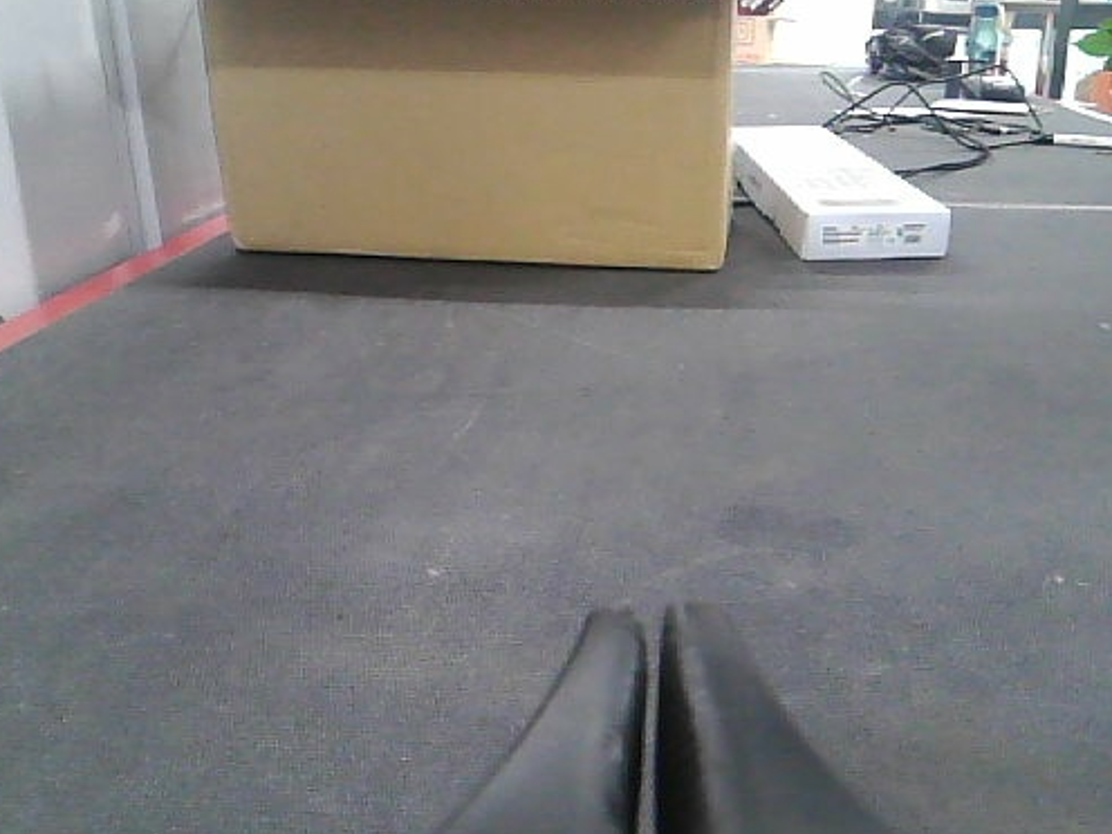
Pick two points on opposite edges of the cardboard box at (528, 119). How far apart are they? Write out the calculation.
Physical size ≈ 44.9 cm
Endpoints: (213, 113), (729, 123)
Size in pixels = √((729 − 213)² + (123 − 113)²) = 516 px
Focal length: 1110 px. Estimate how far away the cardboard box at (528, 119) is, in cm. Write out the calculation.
Depth = focal length × physical size / size in pixels = 1110 × 44.9 / 516 = 96.6 cm
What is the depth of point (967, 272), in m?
0.998
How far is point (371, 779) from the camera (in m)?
0.369
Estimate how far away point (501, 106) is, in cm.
95.3
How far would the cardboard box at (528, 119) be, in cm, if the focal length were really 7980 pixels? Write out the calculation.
Depth = focal length × physical size / size in pixels = 7980 × 44.9 / 516 = 694.4 cm
